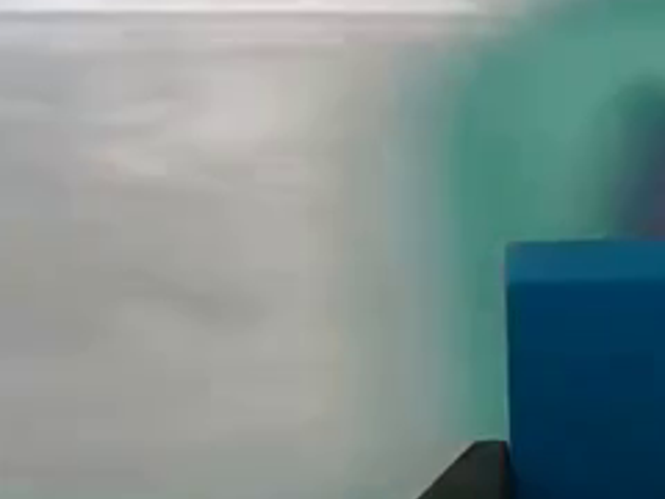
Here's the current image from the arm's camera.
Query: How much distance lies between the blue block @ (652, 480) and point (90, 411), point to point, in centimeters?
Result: Looks like 14.5 centimeters.
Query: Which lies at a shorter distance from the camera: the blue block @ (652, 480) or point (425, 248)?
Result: The blue block @ (652, 480) is in front.
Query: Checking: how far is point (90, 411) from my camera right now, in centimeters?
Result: Roughly 20.4 centimeters.
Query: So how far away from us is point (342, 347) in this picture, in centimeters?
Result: Maybe 22.0 centimeters.
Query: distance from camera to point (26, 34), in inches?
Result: Estimated at 7.6 inches.
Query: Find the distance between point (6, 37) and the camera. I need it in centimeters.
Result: That's 19.1 centimeters.
